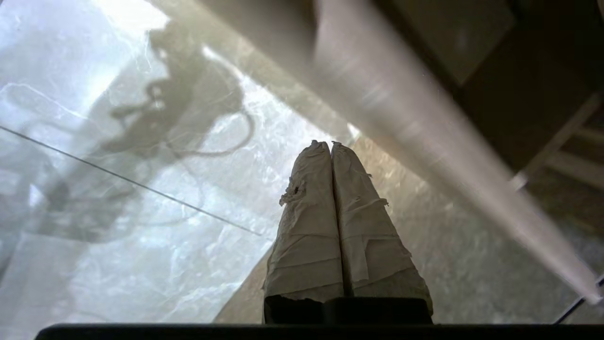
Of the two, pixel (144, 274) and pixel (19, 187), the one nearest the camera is pixel (19, 187).
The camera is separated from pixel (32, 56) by 38.8 cm.
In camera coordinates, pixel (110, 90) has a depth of 43.6 cm.
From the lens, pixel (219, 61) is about 46.6 cm away.
